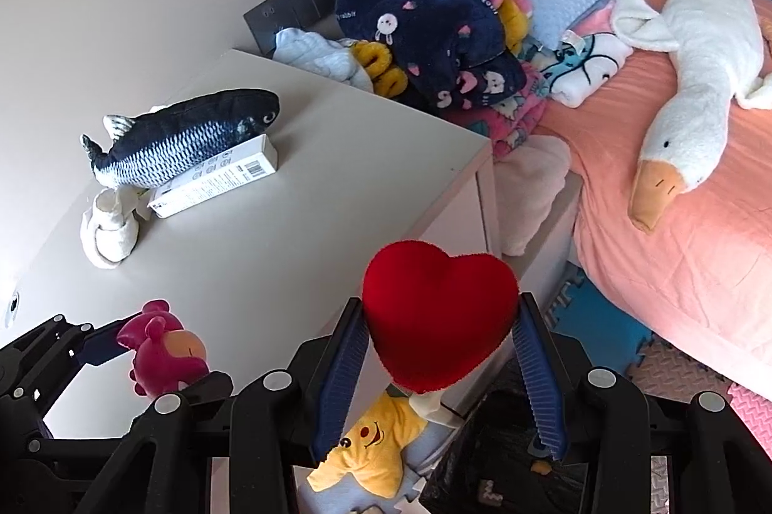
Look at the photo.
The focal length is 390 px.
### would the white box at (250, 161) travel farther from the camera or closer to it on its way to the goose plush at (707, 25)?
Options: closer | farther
farther

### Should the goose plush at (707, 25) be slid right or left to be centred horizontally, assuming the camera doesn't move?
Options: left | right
left

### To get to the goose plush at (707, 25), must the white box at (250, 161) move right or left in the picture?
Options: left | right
right

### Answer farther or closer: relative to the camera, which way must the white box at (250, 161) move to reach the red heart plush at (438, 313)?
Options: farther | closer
closer

